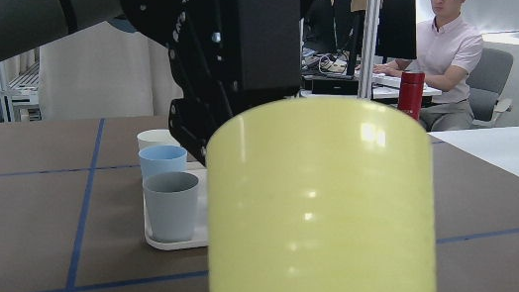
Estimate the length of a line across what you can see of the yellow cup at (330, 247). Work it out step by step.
Actual span ≈ 7.1 cm
Edges: (209, 250), (433, 246)
Span in pixels = √((433 - 209)² + (250 - 246)²) = 224 px
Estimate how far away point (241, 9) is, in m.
0.20
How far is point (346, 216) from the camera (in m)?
0.13
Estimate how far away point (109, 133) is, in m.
1.13
